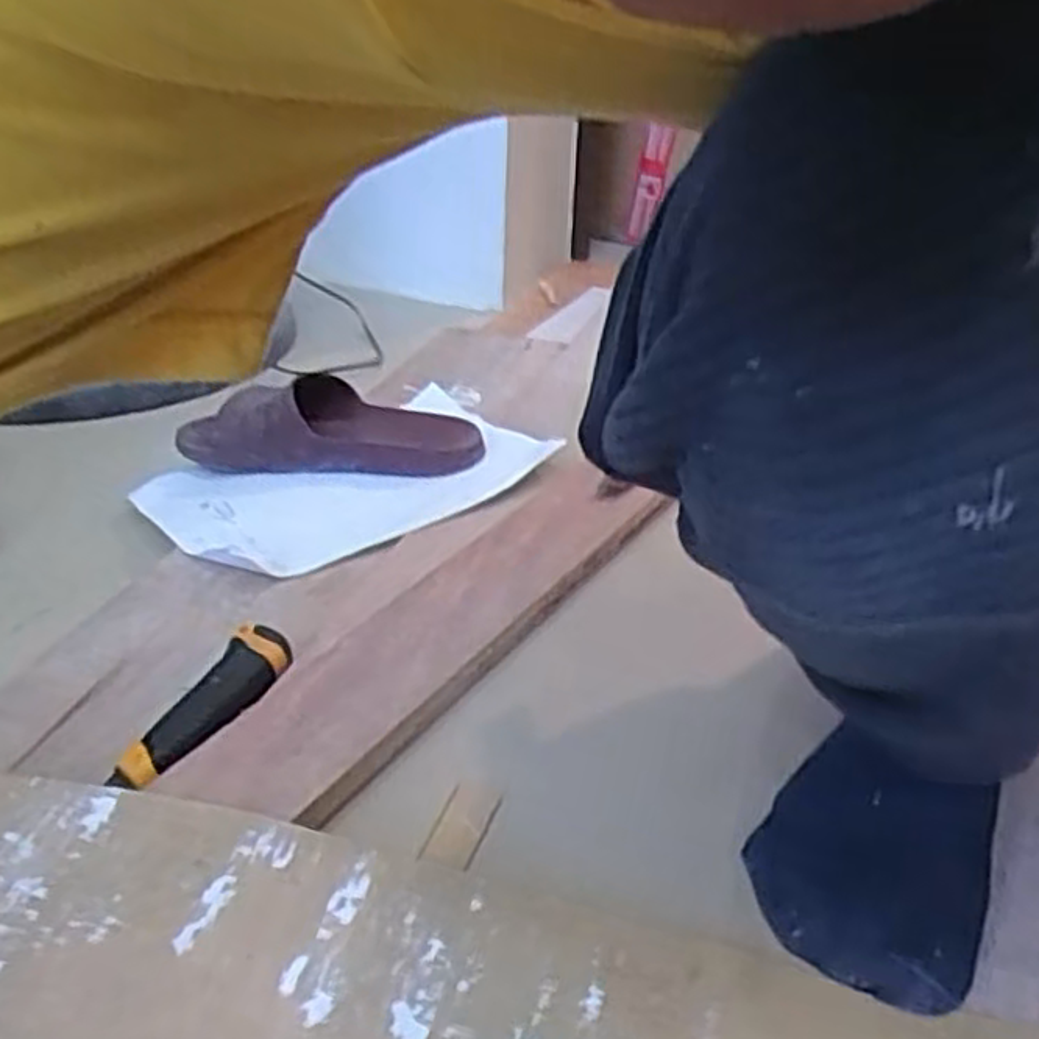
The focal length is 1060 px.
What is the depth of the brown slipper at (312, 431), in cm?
83.2
